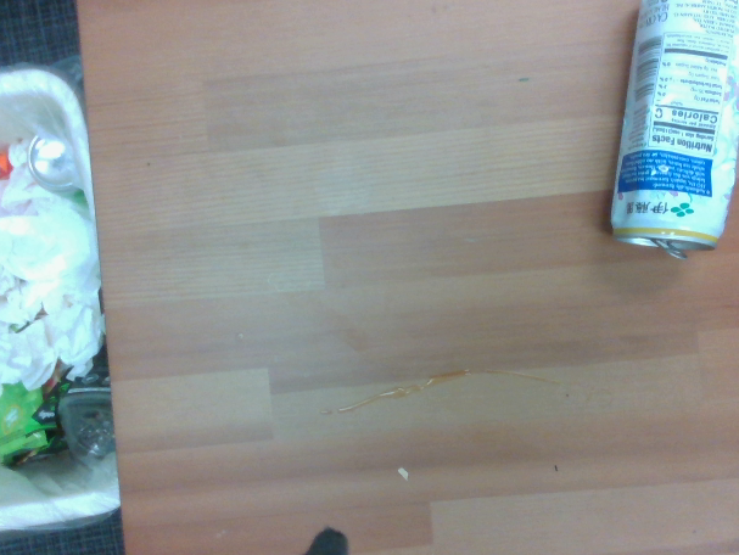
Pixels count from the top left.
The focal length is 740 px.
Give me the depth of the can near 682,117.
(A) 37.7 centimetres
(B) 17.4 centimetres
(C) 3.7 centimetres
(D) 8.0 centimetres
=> (A)
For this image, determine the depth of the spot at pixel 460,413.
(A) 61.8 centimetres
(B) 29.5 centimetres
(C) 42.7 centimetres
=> (C)
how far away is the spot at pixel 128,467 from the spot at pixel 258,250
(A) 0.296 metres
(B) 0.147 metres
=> (B)
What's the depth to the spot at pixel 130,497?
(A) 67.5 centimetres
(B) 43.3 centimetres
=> (B)
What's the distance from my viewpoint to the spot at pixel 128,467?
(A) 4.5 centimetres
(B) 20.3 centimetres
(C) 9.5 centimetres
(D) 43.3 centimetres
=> (D)
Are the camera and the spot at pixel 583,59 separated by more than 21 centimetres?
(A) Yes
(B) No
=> (A)
